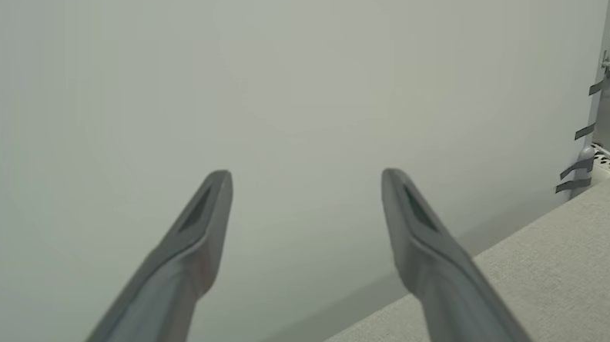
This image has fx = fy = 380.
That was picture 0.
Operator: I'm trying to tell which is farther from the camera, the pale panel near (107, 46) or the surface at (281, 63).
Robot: the surface at (281, 63)
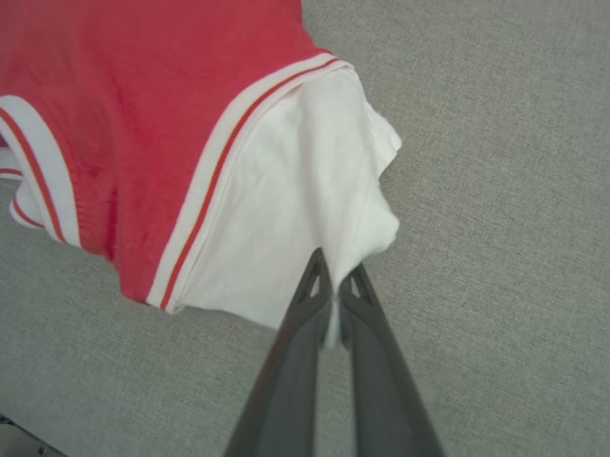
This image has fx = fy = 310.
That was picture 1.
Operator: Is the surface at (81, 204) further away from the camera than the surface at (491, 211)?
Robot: nope
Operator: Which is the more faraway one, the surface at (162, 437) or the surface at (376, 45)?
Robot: the surface at (376, 45)
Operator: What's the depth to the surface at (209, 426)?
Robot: approx. 7.1 in
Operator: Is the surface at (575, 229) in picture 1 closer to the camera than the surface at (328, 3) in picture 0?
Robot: yep
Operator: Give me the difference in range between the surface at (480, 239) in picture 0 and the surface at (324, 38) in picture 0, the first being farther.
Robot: approx. 12.3 in
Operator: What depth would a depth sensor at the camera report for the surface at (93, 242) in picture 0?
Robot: approx. 17.9 in
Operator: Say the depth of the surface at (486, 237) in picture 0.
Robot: approx. 31.0 in
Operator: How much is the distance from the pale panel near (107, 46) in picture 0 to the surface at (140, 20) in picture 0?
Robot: approx. 1.7 in
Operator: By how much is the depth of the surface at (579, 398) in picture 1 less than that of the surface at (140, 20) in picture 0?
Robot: 8.3 in
